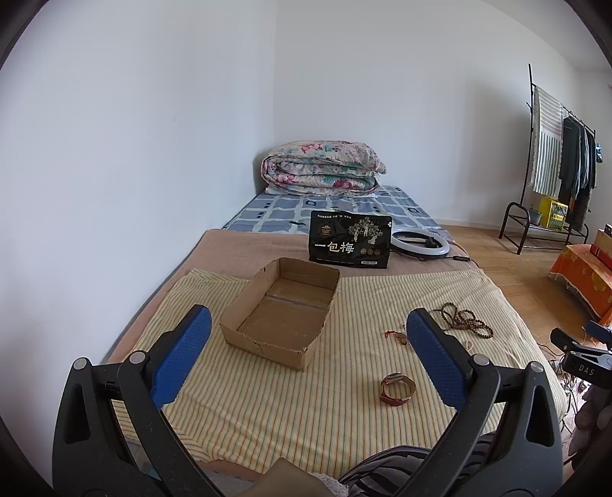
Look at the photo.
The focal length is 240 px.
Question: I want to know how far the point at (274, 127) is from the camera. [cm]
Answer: 168.7cm

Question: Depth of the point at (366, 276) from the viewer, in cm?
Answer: 61.6cm

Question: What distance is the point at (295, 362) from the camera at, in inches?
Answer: 13.6in

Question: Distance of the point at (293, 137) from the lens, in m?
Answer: 1.711m

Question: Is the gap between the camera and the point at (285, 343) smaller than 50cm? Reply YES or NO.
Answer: YES

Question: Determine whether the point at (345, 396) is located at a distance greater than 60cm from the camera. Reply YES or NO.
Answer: NO

